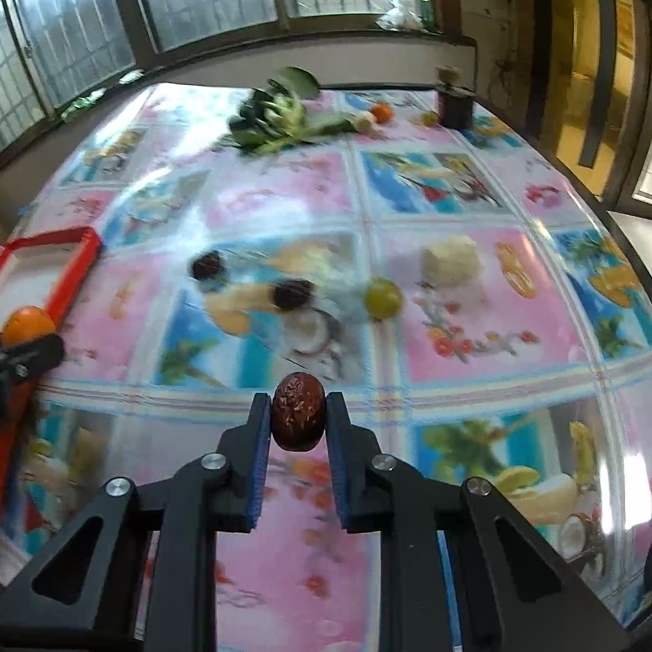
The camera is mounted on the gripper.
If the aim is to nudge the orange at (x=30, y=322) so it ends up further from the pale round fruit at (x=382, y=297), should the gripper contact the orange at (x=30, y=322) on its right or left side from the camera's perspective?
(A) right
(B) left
A

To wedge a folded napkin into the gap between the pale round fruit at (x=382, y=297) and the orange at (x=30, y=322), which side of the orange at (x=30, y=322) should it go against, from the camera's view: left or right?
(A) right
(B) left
A

